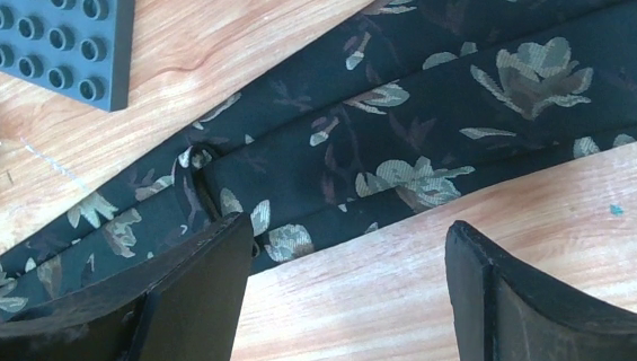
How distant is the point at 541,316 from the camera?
6.8cm

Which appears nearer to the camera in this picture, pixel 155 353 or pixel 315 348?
pixel 155 353

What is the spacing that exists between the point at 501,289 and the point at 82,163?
0.20 metres

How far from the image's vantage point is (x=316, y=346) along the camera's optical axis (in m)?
0.21

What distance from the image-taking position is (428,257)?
17.4 cm

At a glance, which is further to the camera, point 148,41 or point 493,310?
point 148,41

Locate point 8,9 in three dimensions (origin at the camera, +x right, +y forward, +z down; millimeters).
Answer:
(-125, 206, -70)

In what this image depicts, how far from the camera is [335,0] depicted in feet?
0.53

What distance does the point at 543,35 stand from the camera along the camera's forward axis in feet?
0.43

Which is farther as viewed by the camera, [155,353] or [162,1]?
[162,1]

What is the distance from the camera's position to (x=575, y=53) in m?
0.13

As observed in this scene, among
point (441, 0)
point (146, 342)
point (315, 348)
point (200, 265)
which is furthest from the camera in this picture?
point (315, 348)

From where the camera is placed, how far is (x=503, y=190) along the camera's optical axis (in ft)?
0.51

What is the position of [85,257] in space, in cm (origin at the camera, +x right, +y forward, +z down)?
(-10.6, 23.3, 3.5)

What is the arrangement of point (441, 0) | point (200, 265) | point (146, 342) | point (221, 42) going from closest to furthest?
point (146, 342) < point (200, 265) < point (441, 0) < point (221, 42)

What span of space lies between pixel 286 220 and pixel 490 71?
9.2cm

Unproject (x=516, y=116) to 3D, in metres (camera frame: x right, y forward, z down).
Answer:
(0.060, 0.141, -0.019)

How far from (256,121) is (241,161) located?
0.02 m

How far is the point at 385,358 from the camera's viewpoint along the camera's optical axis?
19.5 centimetres

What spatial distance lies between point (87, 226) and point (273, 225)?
0.10 meters

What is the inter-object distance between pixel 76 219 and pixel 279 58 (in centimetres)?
12.9

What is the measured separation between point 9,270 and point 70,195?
0.06 meters

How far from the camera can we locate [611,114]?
0.13 meters
